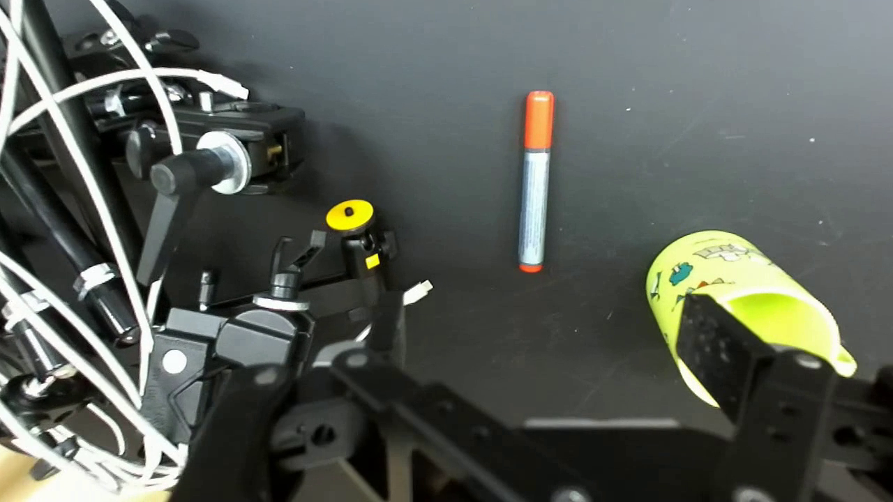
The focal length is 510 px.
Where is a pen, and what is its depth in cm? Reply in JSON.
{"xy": [534, 183], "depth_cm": 35.9}
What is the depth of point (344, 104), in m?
0.372
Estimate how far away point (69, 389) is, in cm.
32.9
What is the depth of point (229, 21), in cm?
36.1
